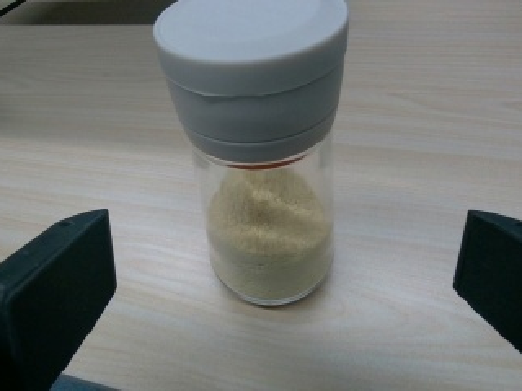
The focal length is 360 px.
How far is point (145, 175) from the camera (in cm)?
25.7
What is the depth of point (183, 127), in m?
0.115
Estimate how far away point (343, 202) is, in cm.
22.1
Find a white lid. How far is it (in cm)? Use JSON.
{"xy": [245, 48], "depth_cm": 9.0}
